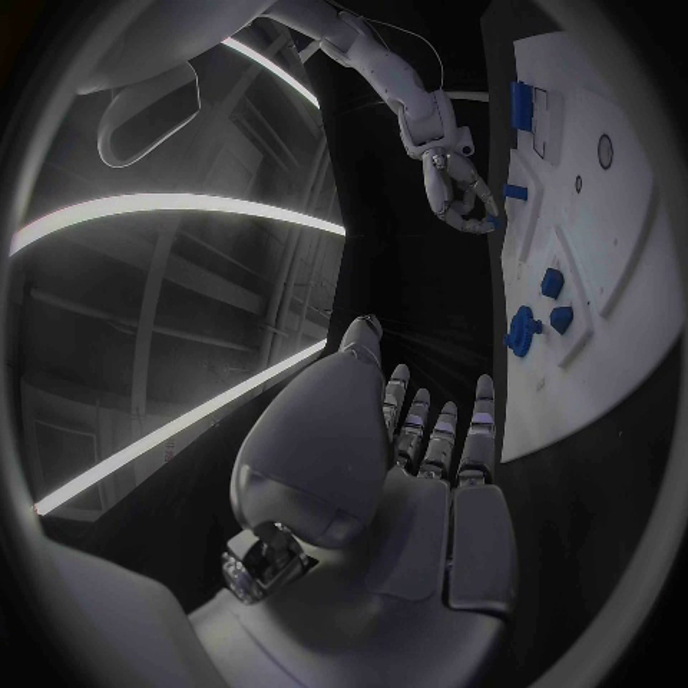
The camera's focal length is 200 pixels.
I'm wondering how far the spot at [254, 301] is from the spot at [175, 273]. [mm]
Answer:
The straight-line distance between the spot at [175, 273] and the spot at [254, 301] is 1053 mm.
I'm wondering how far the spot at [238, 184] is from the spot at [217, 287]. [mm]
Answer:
The straight-line distance between the spot at [217, 287] and the spot at [238, 184] is 1116 mm.
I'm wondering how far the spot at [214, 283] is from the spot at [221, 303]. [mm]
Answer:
The straight-line distance between the spot at [221, 303] and the spot at [214, 283] is 224 mm.
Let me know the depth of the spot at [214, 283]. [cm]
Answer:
The distance between the lens and the spot at [214, 283] is 180.5 cm.
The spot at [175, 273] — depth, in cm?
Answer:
The range from the camera to the spot at [175, 273] is 141.6 cm.
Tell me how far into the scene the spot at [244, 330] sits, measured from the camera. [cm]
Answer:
Seen from the camera, the spot at [244, 330] lies at a depth of 233.1 cm.
